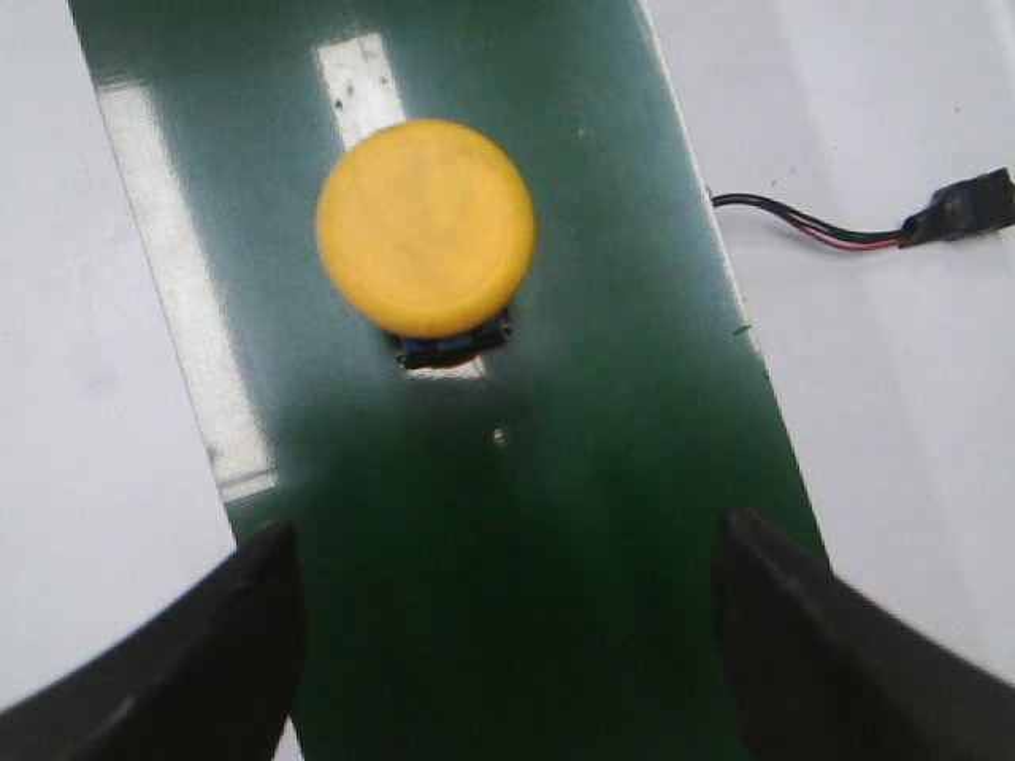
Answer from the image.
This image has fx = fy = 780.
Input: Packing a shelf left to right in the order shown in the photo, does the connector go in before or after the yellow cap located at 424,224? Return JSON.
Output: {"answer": "after"}
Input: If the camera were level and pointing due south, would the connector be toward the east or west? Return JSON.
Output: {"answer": "west"}
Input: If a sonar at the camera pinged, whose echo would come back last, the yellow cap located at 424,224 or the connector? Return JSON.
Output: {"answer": "the connector"}
